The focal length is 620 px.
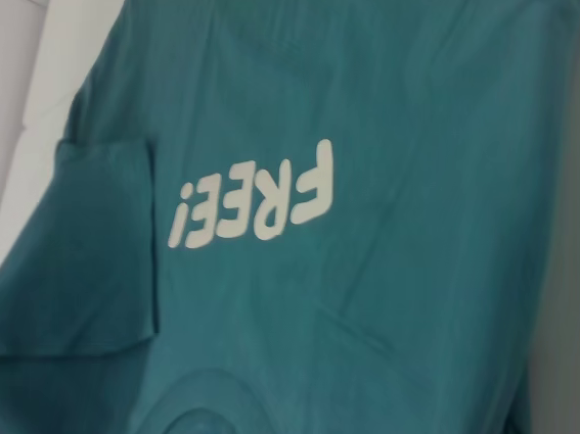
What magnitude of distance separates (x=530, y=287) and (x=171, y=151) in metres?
0.35

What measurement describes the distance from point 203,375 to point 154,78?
31.3 cm

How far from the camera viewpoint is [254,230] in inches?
15.84

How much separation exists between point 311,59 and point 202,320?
7.41 inches

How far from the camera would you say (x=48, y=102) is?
2.848 feet

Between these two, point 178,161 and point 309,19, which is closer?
point 309,19

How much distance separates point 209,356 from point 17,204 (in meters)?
0.55

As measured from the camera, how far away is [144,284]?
0.49 metres

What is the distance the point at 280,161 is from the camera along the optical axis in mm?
401

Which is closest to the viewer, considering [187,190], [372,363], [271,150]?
[372,363]

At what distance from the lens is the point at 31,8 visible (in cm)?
100.6

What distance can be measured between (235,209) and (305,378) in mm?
140

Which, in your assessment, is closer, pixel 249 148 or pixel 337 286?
pixel 337 286

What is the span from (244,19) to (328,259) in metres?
0.24

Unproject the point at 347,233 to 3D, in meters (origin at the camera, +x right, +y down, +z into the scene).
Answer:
(0.031, 0.009, 0.335)

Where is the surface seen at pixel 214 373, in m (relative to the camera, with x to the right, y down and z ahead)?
(-0.048, 0.099, 0.393)

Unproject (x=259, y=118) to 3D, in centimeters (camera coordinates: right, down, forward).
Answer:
(-2.1, -6.9, 43.5)

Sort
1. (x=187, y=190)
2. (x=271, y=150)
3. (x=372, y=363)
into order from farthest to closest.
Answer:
1. (x=187, y=190)
2. (x=271, y=150)
3. (x=372, y=363)

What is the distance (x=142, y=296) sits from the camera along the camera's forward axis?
0.49 meters

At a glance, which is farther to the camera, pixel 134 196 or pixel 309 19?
pixel 134 196

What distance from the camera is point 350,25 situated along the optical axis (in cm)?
38.3

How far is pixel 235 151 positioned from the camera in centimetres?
44.7

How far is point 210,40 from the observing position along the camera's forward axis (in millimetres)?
527
